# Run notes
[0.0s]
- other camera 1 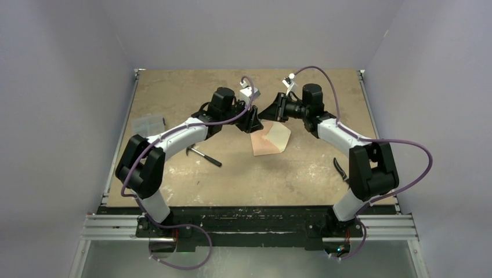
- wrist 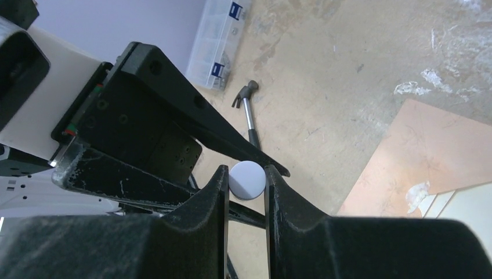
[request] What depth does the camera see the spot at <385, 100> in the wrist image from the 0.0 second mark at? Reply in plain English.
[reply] Roughly 272 millimeters.
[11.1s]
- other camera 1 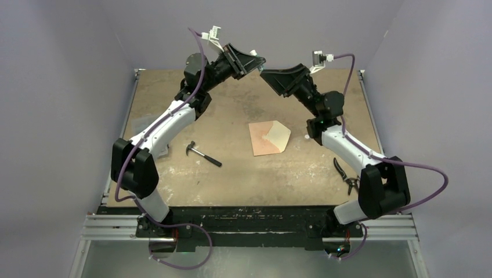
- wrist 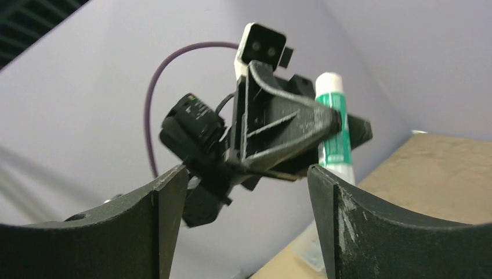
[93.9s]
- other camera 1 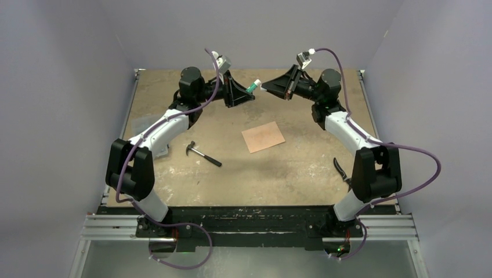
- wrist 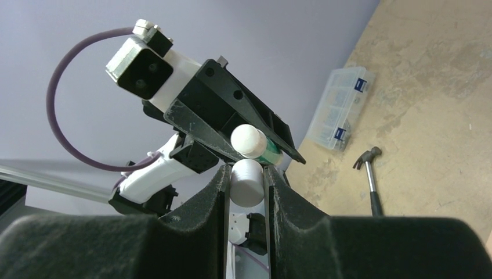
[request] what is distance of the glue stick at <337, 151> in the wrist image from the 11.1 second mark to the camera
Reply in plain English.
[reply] That's 146 millimeters.
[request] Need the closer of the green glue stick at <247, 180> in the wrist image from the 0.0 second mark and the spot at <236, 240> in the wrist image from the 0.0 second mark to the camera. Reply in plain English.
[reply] I'd say the green glue stick at <247, 180> in the wrist image from the 0.0 second mark.
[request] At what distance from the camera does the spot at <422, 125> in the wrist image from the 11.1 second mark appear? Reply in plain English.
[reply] 759 millimeters, roughly.
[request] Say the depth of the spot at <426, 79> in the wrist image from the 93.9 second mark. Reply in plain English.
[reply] I'd estimate 444 millimeters.
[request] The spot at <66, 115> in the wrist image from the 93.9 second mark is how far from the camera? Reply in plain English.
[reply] That's 751 millimeters.
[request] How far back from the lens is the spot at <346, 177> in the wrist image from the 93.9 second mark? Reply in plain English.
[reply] That's 566 millimeters.
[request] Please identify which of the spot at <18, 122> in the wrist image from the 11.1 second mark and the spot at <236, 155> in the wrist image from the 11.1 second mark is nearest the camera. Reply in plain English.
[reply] Going with the spot at <236, 155> in the wrist image from the 11.1 second mark.
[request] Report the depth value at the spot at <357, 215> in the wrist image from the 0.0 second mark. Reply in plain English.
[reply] About 275 millimeters from the camera.
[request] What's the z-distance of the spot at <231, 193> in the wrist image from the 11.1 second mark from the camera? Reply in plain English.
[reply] Its depth is about 803 millimeters.
